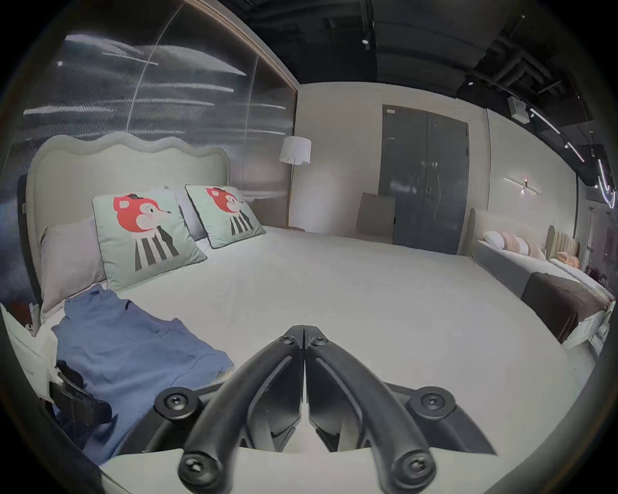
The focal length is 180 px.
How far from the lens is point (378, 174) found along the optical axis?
7.958 feet

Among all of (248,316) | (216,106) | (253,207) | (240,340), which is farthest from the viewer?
(253,207)

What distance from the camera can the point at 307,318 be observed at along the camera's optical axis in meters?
0.409

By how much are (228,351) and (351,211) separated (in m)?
2.633

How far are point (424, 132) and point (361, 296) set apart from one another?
2872 mm

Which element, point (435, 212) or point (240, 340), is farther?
point (435, 212)

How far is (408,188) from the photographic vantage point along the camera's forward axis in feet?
7.717

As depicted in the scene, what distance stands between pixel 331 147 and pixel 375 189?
3.052 feet

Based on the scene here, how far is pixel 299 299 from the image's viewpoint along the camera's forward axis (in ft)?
1.591

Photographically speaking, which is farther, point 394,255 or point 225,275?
point 394,255

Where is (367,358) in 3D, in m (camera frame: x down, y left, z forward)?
(0.209, -0.110, 0.296)

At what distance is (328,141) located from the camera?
2501 millimetres

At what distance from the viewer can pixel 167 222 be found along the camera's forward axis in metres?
0.567

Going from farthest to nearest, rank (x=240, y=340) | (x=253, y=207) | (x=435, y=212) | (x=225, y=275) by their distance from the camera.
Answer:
(x=435, y=212), (x=253, y=207), (x=225, y=275), (x=240, y=340)

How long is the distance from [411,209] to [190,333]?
9.403 ft

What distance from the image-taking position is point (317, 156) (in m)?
2.610

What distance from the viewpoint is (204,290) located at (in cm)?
46.8

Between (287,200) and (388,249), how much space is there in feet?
6.905

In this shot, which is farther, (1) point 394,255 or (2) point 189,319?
(1) point 394,255

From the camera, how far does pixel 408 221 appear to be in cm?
248.0

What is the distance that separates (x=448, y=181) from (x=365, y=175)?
1327 millimetres

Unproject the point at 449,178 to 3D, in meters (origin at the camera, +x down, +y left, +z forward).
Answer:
(-1.038, -2.108, 2.089)

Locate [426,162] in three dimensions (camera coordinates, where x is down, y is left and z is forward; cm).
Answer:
(-126.6, -174.4, 215.1)
